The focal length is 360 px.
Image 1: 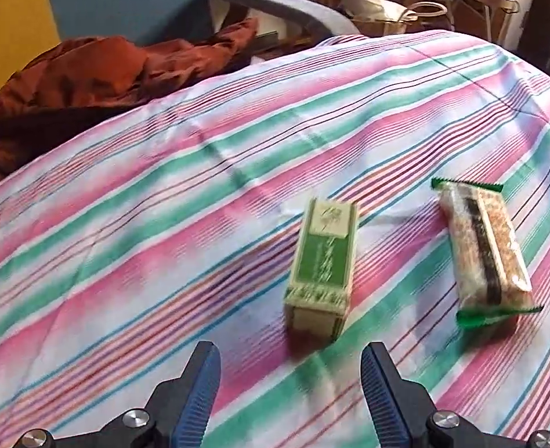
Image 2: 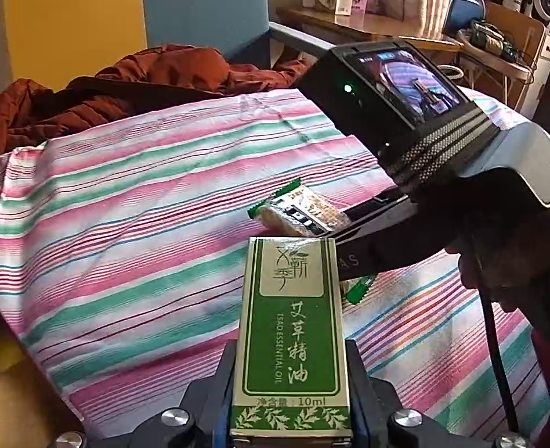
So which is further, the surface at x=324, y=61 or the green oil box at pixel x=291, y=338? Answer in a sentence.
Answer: The surface at x=324, y=61 is deeper.
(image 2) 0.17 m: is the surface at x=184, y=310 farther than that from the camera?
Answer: yes
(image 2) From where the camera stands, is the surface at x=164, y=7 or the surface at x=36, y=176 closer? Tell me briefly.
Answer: Should be the surface at x=36, y=176.
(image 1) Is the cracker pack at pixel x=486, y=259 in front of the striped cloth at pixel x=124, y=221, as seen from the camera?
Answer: yes
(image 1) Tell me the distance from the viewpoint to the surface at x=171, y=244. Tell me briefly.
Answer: Looks like 0.221 m.
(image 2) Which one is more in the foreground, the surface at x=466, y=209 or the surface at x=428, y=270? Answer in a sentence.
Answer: The surface at x=466, y=209 is nearer the lens.
